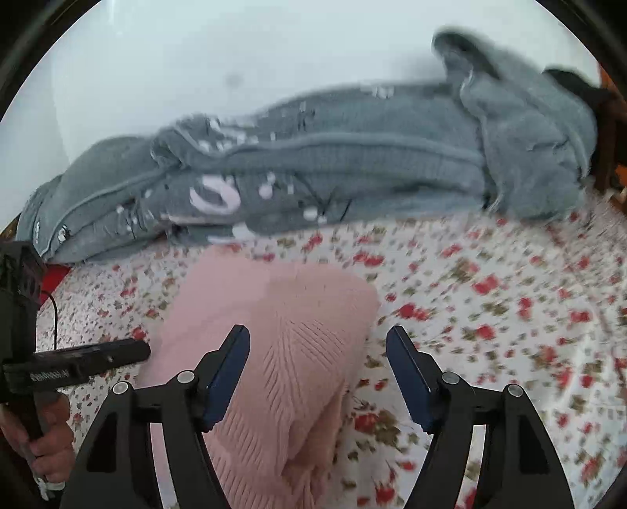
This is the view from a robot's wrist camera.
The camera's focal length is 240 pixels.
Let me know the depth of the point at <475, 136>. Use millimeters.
280

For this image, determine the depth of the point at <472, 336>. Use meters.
0.186

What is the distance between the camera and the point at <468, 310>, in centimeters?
20.9

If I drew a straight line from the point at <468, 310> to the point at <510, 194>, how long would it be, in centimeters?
23.2

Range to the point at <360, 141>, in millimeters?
301

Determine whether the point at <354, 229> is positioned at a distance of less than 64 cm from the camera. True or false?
true

